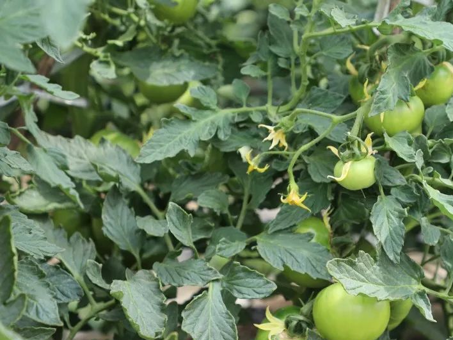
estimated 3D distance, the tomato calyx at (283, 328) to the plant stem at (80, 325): 160 mm
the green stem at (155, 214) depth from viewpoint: 906 mm
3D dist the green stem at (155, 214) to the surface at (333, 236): 167 mm
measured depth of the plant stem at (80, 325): 812 mm
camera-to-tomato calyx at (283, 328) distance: 818 mm
